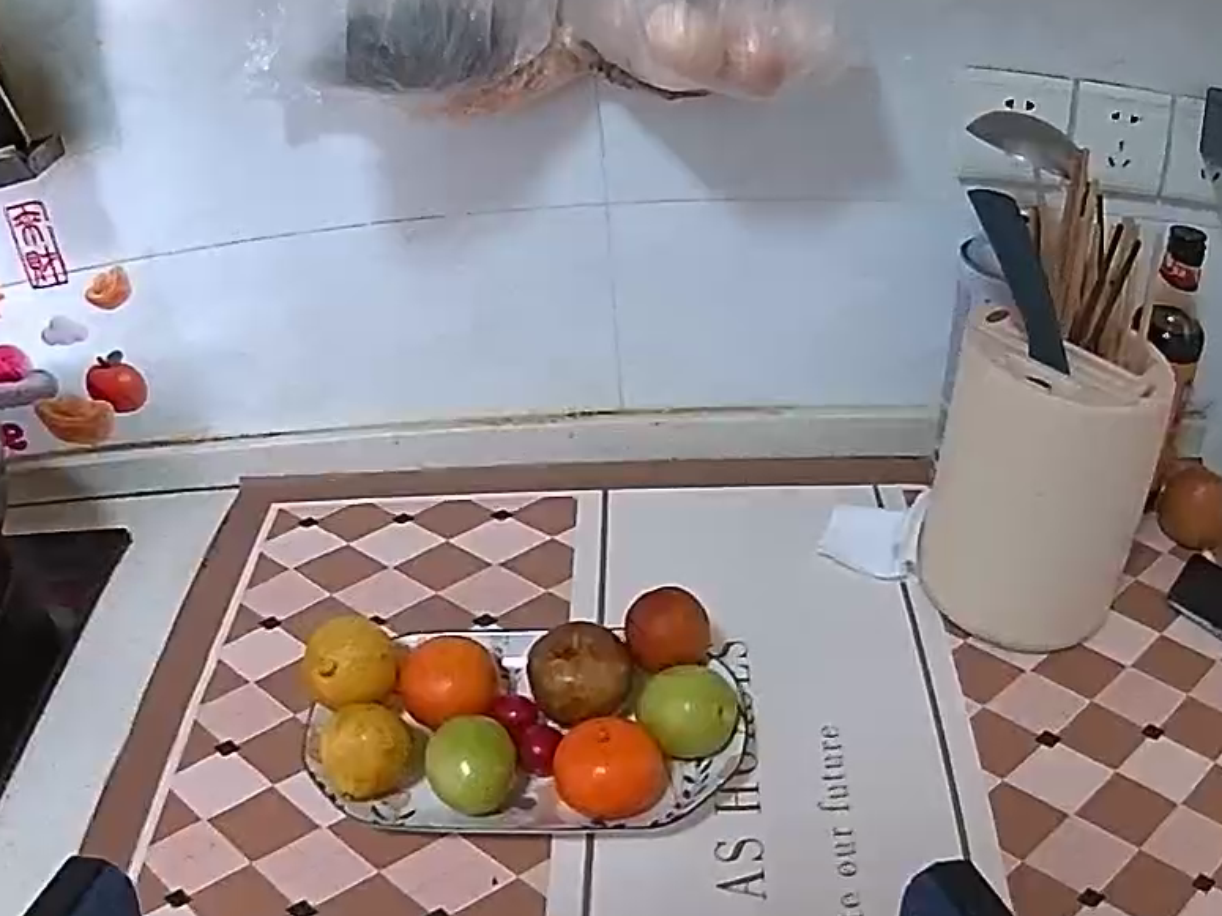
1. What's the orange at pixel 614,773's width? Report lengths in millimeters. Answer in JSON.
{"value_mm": 64}
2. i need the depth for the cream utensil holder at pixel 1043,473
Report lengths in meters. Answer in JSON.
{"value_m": 0.527}
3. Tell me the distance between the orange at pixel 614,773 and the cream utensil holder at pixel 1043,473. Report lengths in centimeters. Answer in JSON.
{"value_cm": 31.6}
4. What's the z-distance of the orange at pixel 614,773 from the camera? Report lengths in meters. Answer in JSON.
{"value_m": 0.530}
